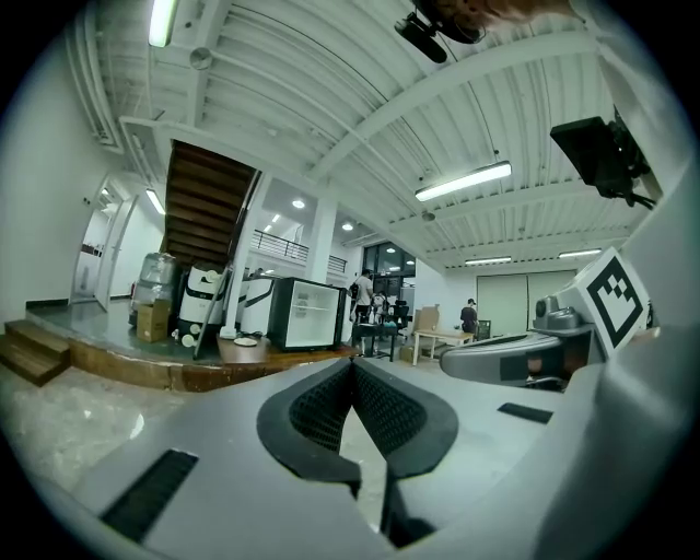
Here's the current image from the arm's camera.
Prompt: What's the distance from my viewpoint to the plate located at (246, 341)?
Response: 3.8 ft

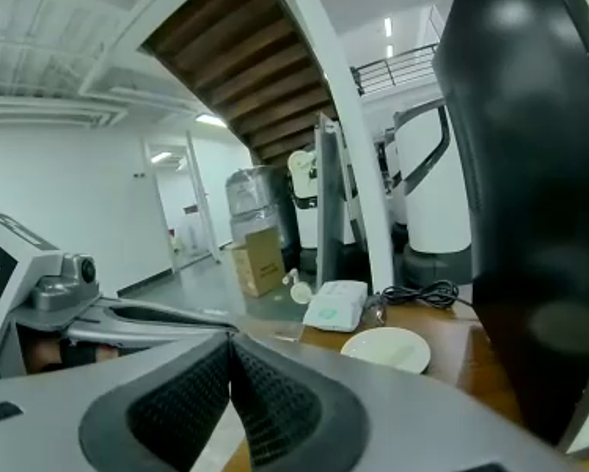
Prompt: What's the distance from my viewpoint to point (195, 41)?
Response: 6.5 ft

